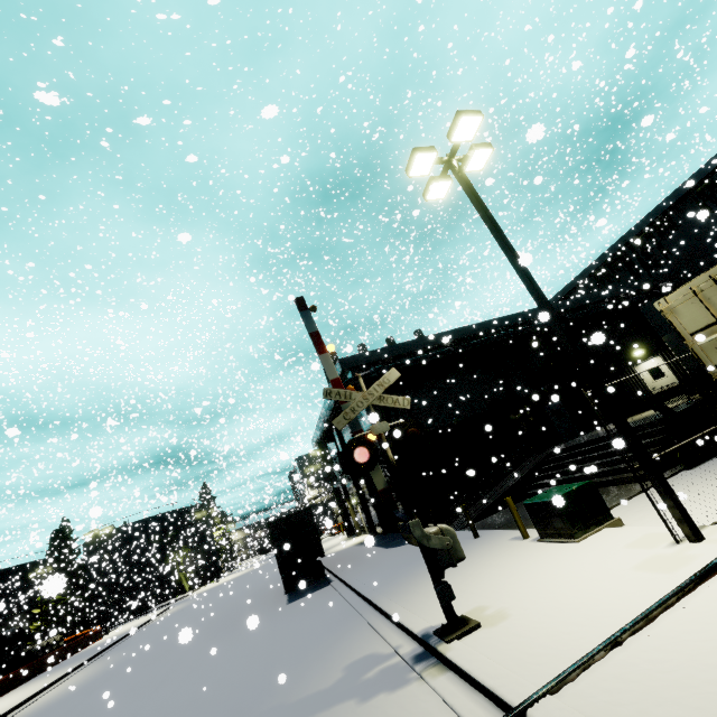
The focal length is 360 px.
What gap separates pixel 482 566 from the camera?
958 cm

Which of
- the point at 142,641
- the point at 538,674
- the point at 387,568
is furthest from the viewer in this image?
the point at 142,641

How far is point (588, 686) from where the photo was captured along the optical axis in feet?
12.8

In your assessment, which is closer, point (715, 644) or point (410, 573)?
point (715, 644)

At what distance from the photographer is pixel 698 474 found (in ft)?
34.9

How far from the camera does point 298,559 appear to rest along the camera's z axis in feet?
53.5

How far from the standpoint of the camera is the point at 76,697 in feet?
48.4

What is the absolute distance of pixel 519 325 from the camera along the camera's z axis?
2641 centimetres

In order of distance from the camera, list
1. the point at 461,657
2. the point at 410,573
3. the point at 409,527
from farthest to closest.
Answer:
1. the point at 410,573
2. the point at 409,527
3. the point at 461,657

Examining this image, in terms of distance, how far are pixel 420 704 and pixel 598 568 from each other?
401cm

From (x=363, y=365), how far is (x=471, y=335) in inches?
337

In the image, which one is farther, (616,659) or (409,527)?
(409,527)

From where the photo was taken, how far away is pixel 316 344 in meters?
8.34

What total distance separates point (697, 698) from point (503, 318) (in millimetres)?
24186

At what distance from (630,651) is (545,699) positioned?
1.21 meters

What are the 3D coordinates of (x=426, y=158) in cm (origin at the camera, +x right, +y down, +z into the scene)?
(173, -511, 916)

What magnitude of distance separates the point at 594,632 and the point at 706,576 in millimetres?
1799

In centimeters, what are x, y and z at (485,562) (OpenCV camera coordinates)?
(346, 556, 975)

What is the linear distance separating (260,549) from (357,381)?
64.7 metres

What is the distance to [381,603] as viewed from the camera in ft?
32.0

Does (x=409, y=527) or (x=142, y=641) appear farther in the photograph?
(x=142, y=641)

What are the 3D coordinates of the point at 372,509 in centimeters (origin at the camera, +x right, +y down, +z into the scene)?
(107, 1146, 2727)

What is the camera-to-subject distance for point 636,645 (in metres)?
4.21
